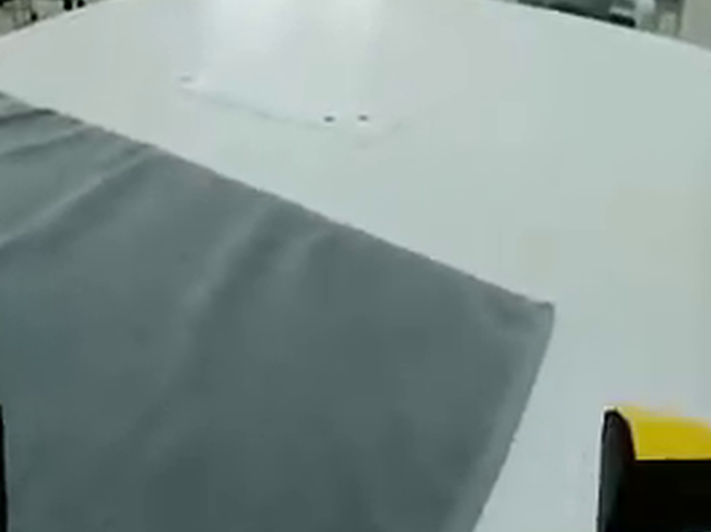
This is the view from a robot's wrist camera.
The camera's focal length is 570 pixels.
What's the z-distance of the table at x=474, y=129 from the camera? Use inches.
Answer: 20.3 in
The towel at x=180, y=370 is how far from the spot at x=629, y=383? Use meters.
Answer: 0.248 m
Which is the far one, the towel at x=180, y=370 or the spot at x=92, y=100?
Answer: The spot at x=92, y=100
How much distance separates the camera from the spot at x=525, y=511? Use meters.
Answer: 0.237 m
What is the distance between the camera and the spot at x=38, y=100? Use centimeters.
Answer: 56.2 cm
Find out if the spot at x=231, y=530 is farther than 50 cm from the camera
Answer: No
